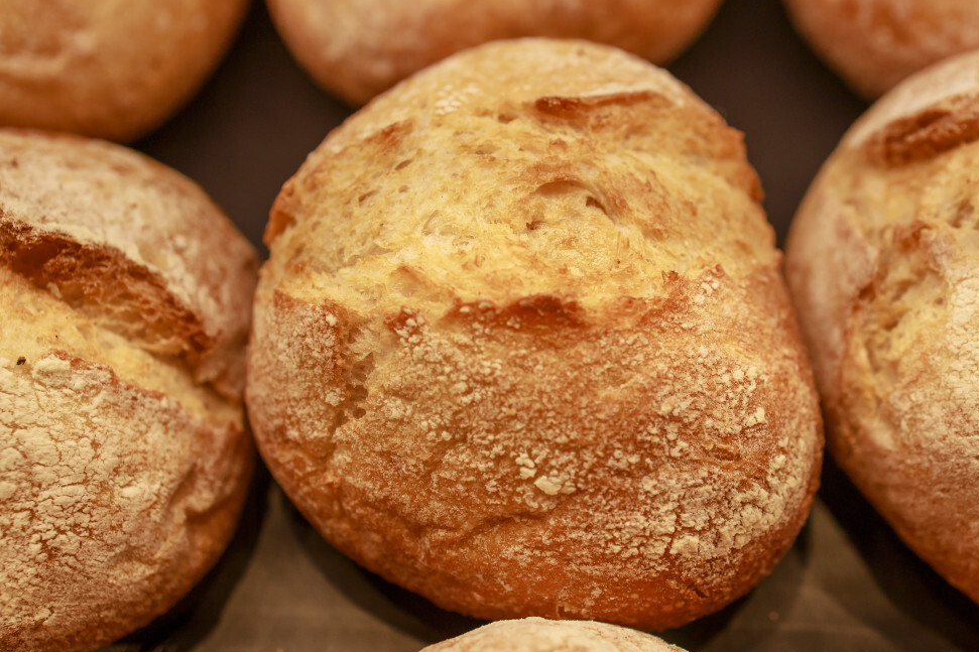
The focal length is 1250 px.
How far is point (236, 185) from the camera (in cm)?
29.0
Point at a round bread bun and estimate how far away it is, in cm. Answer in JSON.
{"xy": [535, 344], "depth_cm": 20.4}
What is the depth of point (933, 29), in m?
0.267
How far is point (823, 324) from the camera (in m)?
0.238
